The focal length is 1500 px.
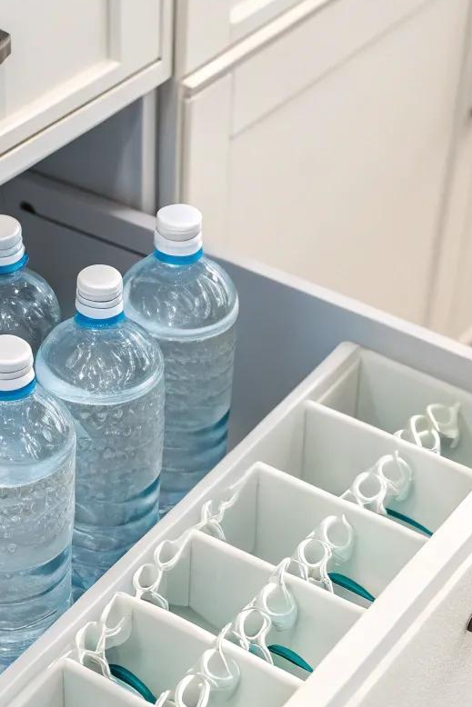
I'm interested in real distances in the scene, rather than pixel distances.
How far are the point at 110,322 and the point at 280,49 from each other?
34cm

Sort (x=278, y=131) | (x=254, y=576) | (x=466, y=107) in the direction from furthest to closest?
(x=466, y=107), (x=278, y=131), (x=254, y=576)

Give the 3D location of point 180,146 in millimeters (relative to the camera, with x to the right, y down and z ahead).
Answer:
(-42, -153, 1127)

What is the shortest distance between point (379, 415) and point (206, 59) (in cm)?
29

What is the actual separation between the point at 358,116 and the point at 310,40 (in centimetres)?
15

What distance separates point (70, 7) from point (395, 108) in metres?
0.50

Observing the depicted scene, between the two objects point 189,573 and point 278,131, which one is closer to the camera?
point 189,573

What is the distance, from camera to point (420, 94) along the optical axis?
1.44 m

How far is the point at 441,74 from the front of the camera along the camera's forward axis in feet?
4.80

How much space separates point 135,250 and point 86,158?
8cm

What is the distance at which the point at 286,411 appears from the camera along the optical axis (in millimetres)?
1049

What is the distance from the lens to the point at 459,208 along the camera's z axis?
1.61 metres

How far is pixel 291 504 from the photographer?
1.00 m

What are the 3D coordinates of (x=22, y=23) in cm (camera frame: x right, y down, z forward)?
(-13, -20, 93)

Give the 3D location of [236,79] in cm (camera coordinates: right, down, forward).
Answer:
(0, -21, 115)

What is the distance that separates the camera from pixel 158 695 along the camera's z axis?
0.90 m

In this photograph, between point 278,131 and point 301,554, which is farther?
point 278,131

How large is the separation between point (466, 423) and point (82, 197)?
1.13ft

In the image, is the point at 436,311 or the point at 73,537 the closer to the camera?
the point at 73,537

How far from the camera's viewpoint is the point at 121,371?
3.31ft

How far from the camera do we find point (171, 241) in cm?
102

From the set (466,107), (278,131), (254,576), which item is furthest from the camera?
(466,107)

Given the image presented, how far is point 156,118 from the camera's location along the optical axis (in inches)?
44.4
